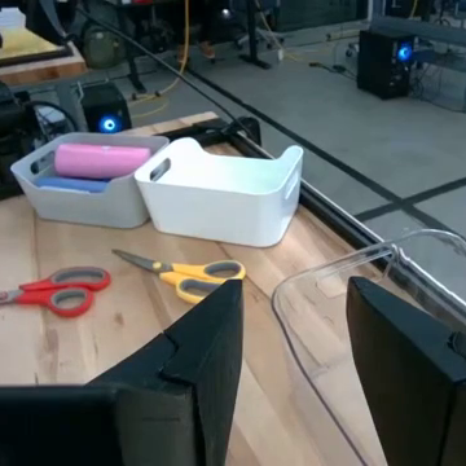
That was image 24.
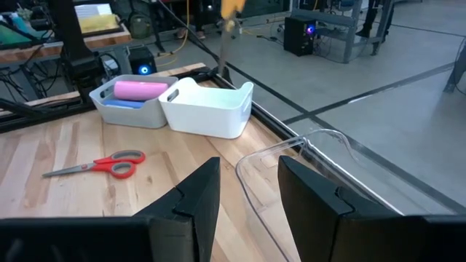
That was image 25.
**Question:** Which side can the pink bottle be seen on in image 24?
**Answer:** Left

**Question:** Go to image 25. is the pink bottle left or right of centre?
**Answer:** Left

